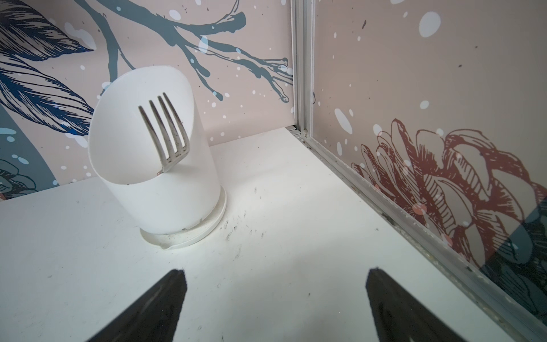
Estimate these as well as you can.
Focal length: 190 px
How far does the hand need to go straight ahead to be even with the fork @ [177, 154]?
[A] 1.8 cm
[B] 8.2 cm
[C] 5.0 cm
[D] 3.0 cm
B
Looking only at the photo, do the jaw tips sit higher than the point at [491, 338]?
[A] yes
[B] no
A
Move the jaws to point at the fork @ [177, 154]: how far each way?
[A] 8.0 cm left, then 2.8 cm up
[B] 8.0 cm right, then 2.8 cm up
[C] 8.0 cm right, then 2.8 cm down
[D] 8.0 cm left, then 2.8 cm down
A
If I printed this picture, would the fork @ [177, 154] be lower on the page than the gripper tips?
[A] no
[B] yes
A
